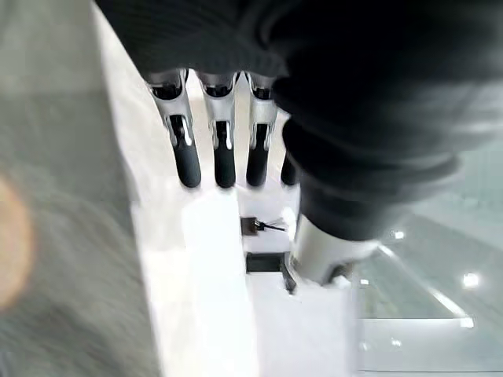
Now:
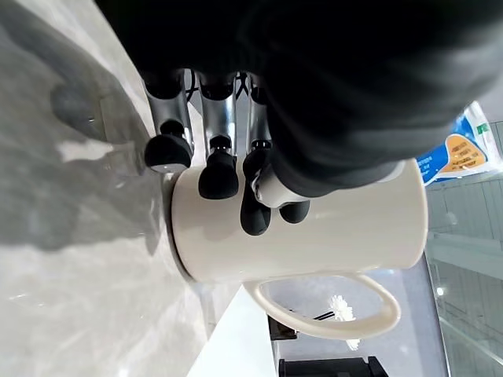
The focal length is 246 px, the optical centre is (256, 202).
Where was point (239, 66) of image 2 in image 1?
on the gripper
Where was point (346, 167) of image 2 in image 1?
on the gripper
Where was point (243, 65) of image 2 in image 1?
on the gripper
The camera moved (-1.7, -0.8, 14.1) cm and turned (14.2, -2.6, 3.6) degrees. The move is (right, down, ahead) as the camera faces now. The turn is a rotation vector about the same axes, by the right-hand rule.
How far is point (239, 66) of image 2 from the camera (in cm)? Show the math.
In image 1: it moves with the camera, so can't triangulate
Estimated depth ≈ 6.4 cm
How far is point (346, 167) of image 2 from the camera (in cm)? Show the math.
In image 1: it moves with the camera, so can't triangulate
Estimated depth ≈ 6.0 cm
